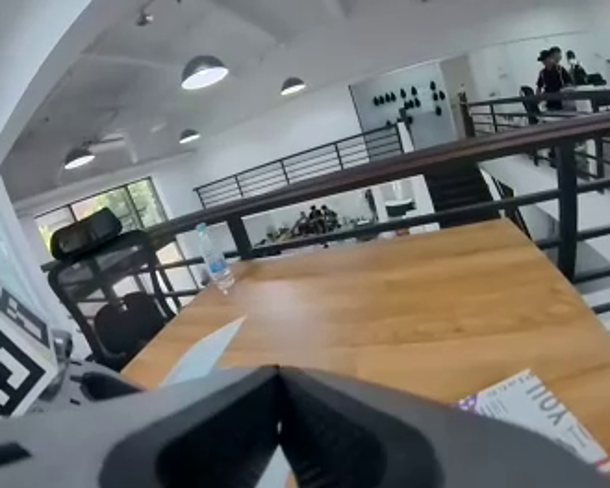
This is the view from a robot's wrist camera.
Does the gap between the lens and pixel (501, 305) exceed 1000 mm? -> Nope.
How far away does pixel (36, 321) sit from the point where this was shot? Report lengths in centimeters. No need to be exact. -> 17 cm.
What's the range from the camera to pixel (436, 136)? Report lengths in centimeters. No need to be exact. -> 661 cm.
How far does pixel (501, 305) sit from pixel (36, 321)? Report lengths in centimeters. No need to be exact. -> 66 cm.
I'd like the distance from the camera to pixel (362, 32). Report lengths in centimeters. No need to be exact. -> 510 cm.
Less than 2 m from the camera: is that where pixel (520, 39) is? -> Nope.
